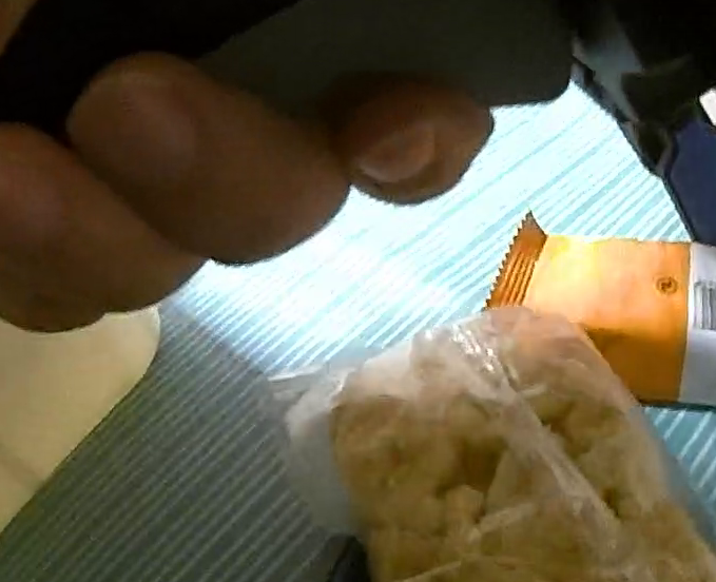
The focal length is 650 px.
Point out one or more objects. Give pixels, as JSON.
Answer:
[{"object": "clear crinkly plastic bag", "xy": [540, 576]}]

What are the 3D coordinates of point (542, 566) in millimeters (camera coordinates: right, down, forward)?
(26, 41, 86)

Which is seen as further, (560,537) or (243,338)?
(243,338)

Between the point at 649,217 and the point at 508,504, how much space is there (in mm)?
122

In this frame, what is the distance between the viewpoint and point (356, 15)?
0.176 ft

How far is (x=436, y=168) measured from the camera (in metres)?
0.067

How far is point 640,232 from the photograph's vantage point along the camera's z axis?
0.176m

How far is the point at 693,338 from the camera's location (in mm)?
122

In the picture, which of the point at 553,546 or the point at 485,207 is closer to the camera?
the point at 553,546

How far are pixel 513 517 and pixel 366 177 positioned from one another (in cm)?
5.7

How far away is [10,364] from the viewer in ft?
0.456

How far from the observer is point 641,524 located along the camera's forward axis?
3.46 inches

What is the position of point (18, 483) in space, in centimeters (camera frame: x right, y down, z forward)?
(-9.4, 4.5, 15.0)

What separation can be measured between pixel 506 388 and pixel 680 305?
4.9 cm

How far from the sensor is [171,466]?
0.154m

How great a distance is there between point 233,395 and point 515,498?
0.092 m

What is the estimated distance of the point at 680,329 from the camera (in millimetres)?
124
